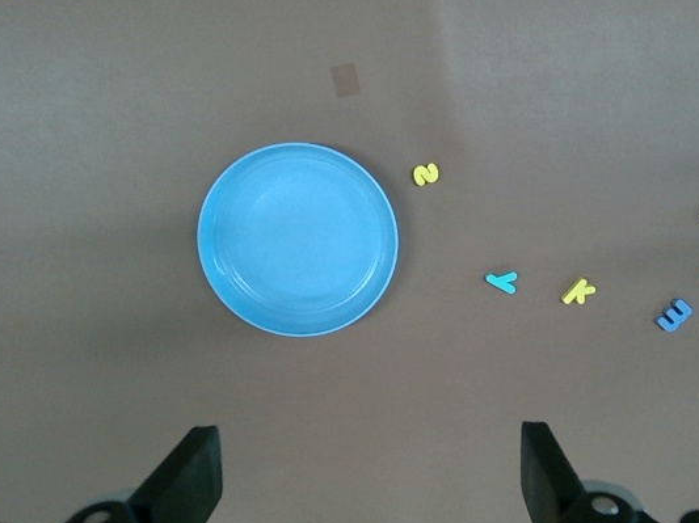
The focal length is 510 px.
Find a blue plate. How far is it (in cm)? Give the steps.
Location: (298, 230)
Opposite edges: (198, 239), (398, 239)
Size in pixels = 398 − 198 = 200 px
Real size ≈ 19.8 cm
Depth = focal length × real size ÷ size in pixels = 510 × 19.8 ÷ 200 = 50.5 cm
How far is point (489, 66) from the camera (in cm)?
50.3
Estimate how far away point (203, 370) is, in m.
0.553
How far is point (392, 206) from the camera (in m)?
0.528
